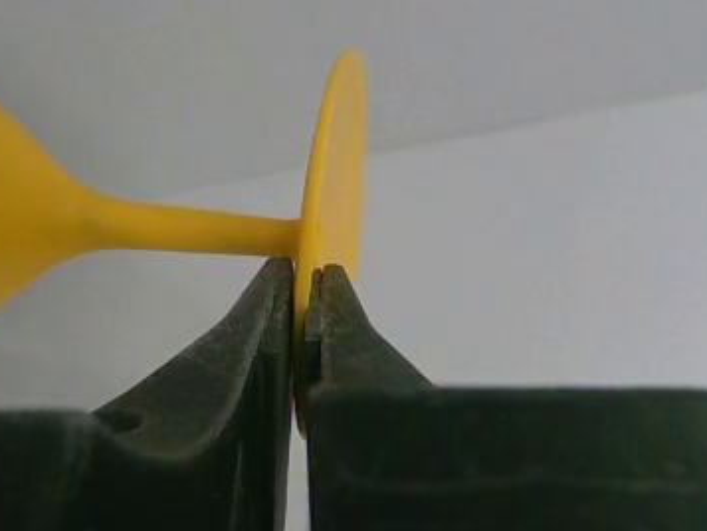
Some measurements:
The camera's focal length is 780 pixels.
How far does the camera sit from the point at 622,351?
37.8 centimeters
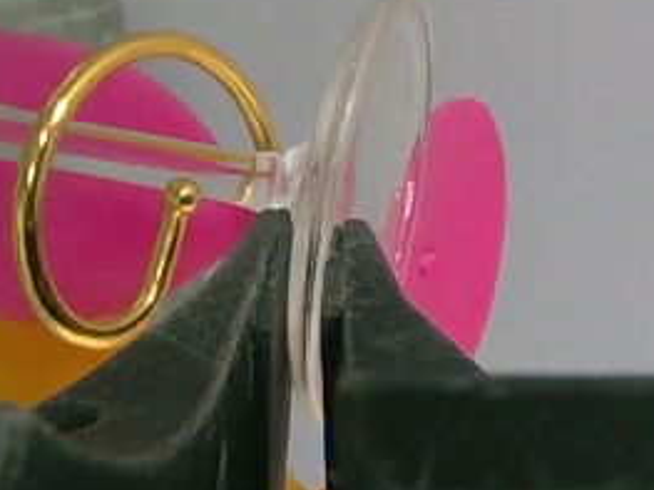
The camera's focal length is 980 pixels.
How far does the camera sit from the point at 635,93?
45.9 centimeters
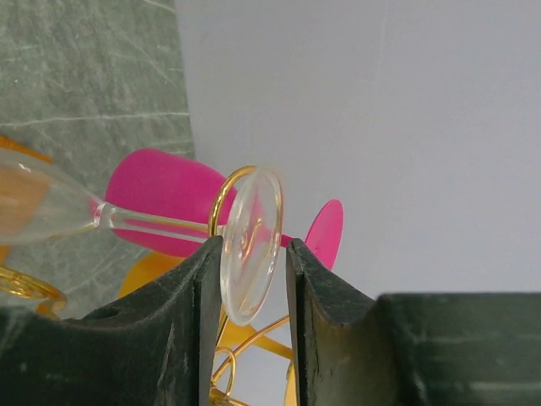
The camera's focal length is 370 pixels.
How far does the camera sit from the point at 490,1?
33.3 centimeters
